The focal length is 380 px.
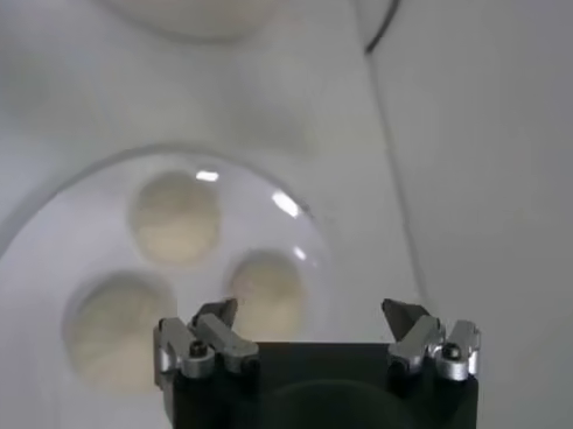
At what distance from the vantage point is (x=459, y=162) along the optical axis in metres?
0.475

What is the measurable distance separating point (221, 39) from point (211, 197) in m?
0.176

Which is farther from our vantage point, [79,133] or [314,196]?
[314,196]

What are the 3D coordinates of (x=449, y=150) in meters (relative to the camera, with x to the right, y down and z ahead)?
(0.210, -0.082, 0.487)

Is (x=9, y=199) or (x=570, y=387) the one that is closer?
(x=9, y=199)

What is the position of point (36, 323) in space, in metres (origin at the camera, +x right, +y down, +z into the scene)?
(-0.195, 0.085, 0.299)

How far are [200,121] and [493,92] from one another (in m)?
0.329

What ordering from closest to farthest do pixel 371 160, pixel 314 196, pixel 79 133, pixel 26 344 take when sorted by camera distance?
pixel 26 344 → pixel 79 133 → pixel 314 196 → pixel 371 160

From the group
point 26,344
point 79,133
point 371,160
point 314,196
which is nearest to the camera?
point 26,344

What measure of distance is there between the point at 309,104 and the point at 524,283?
306 mm

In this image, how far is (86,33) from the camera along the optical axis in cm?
35.8

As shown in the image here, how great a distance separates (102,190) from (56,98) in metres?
0.094

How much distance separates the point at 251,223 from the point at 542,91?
1.058 feet

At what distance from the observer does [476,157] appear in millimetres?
452

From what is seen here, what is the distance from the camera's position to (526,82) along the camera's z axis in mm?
393

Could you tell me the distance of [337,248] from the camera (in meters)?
0.418

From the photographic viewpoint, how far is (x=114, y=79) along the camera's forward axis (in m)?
0.360

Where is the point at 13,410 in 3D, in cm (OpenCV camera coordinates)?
(-20.4, 14.7, 28.7)

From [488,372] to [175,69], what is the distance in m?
0.487

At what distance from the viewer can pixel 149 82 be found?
37.2 centimetres

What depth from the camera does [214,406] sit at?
0.419 ft

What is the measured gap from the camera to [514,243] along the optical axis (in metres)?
0.411

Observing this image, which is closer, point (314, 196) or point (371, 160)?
point (314, 196)
